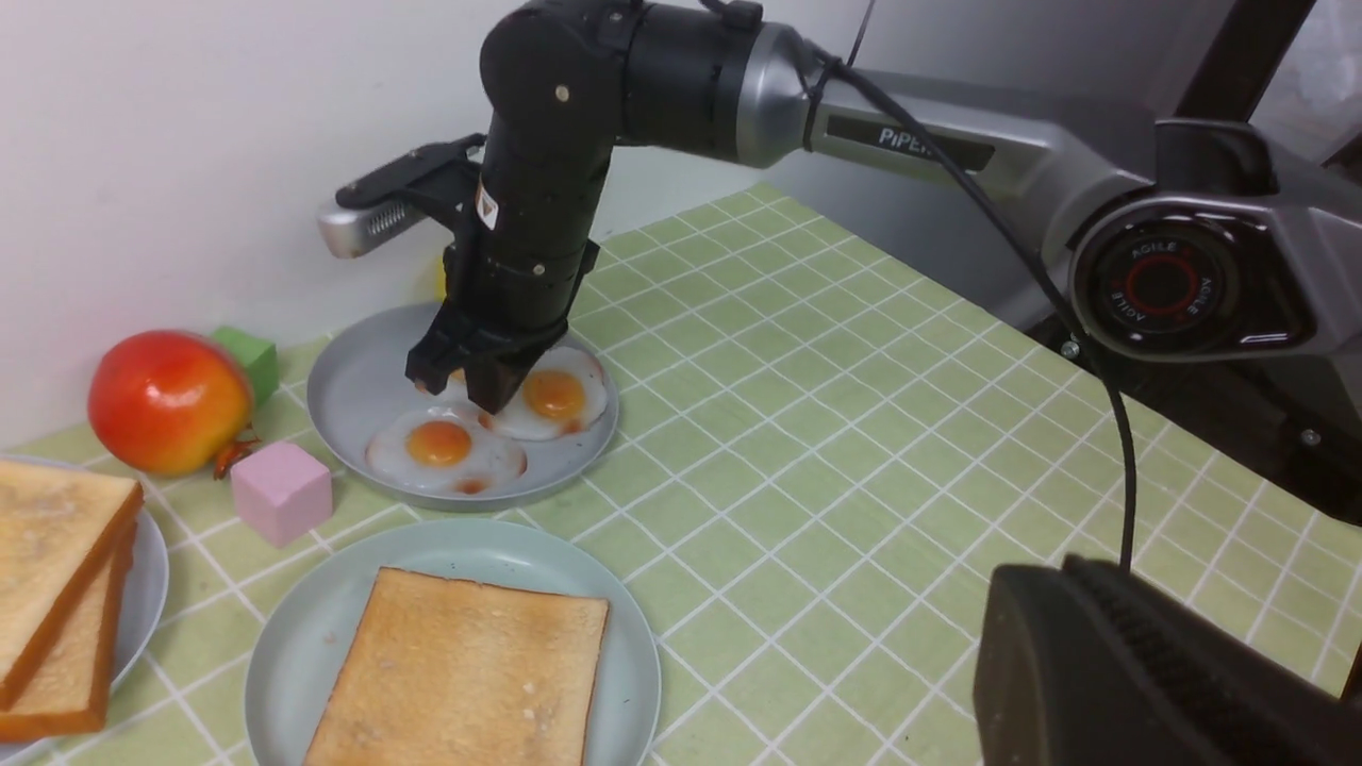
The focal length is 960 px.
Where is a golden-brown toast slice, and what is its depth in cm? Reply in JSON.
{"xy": [465, 684], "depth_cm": 43.7}
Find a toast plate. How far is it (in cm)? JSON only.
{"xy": [508, 554], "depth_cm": 51.3}
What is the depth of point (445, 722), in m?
0.415
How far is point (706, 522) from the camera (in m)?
0.578
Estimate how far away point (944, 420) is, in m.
0.705
